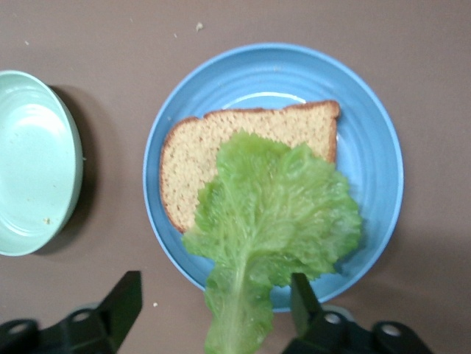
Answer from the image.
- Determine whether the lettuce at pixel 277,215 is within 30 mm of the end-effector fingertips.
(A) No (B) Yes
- (A)
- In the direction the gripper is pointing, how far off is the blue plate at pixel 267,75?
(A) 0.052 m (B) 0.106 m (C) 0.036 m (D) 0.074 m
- (D)
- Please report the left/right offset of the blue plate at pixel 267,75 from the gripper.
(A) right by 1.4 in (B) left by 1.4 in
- (A)
